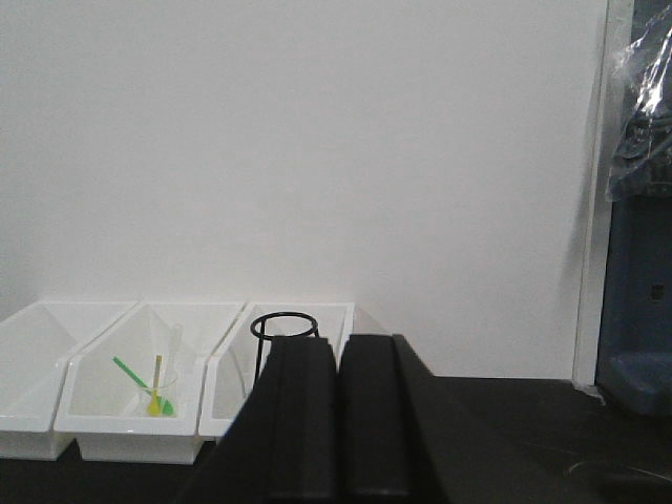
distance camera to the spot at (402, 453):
8 cm
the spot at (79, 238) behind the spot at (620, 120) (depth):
14 cm
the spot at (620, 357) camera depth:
69 cm
